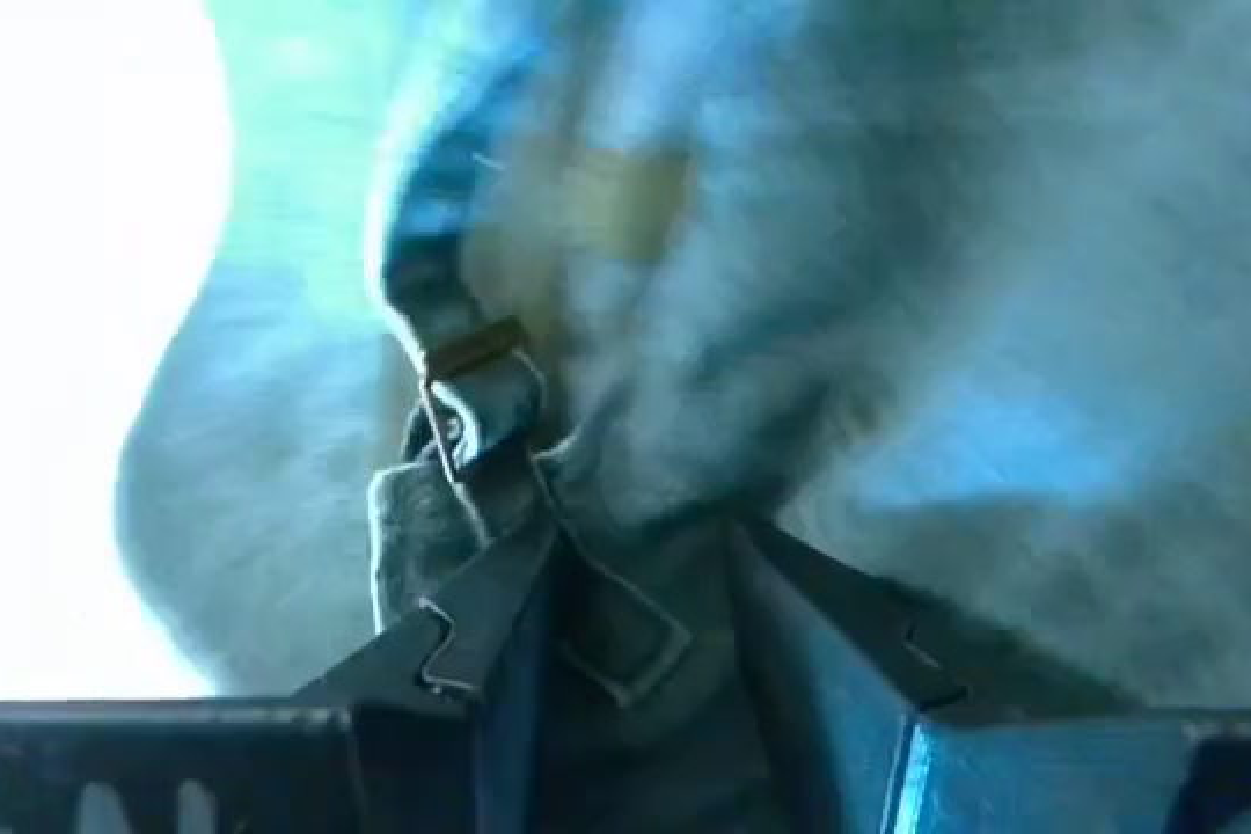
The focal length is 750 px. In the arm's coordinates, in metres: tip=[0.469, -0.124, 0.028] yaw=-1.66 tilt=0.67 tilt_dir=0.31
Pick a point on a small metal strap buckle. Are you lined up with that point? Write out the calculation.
Small metal strap buckle: at (464, 381)
Spot straight below the gripper: (661, 554)
Offset right in the image ~ -0.026 m
Offset up in the image ~ 0.026 m
Image right, in the arm's axes = (cos(yaw), sin(yaw)) = (cos(-1.66), sin(-1.66)) = (-0.089, -0.996)
Image up, in the arm's axes = (-sin(yaw), cos(yaw)) = (0.996, -0.089)
Move = offset right * image right + offset up * image up = -0.026 * (-0.089, -0.996) + 0.026 * (0.996, -0.089) = (0.028, 0.024) m
Goal = tip + move = (0.469, -0.124) + (0.028, 0.024) = (0.497, -0.100) m
Length of the move = sqrt(0.028**2 + 0.024**2) = 0.037 m
Lined up (within 0.02 m)? 0.037 >= 0.02, so no
